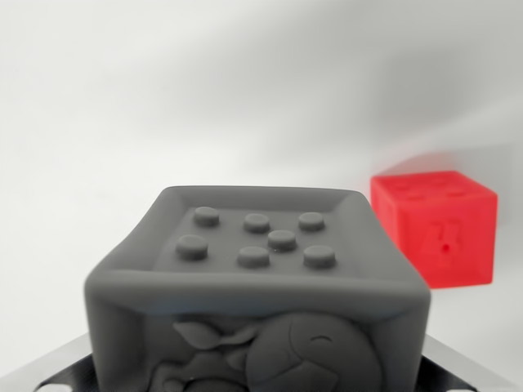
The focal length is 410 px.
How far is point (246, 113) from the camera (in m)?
0.257
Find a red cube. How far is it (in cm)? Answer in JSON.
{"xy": [438, 214], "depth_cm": 22.3}
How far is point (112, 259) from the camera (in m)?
0.075
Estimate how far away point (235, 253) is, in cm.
8.1
